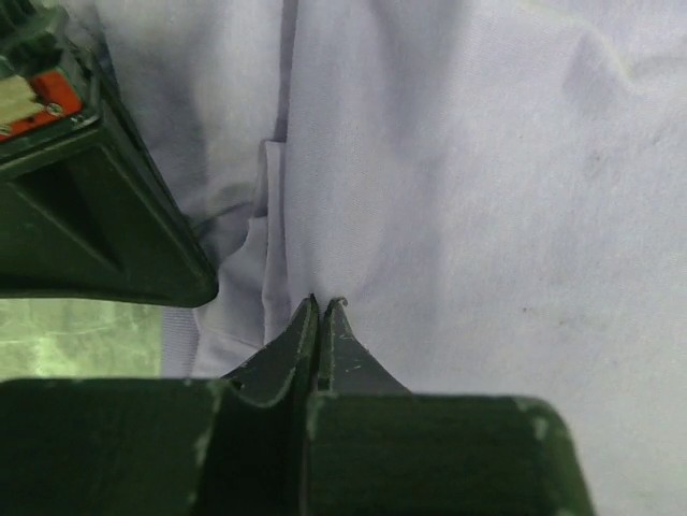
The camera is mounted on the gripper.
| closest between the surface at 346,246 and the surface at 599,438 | The surface at 346,246 |
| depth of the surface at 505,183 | 15.5 cm |
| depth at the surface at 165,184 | 15.0 cm |
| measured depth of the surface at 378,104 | 14.7 cm |
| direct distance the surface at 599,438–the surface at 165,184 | 20.8 cm |
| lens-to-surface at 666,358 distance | 17.4 cm |
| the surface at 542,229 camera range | 16.0 cm |
